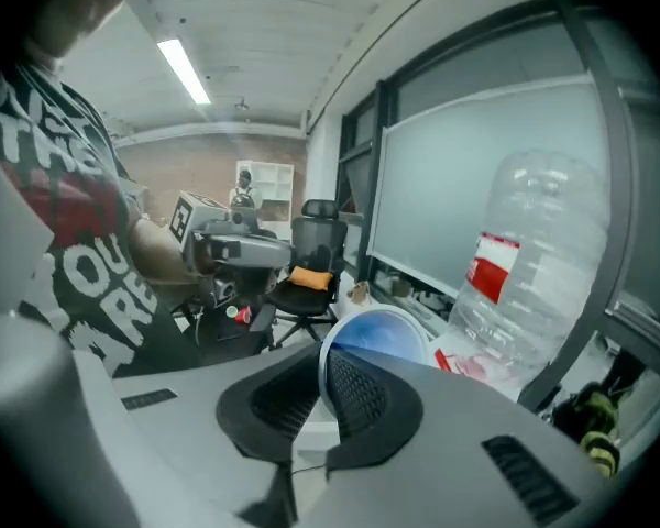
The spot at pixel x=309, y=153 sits 267.8 cm from the camera.
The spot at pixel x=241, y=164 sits 243.1 cm from the camera.
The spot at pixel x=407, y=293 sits 159.6 cm from the camera.
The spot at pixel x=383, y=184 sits 144.2 cm from the camera.
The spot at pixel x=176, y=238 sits 16.8 cm from the camera.
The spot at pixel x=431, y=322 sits 119.3 cm from the camera.
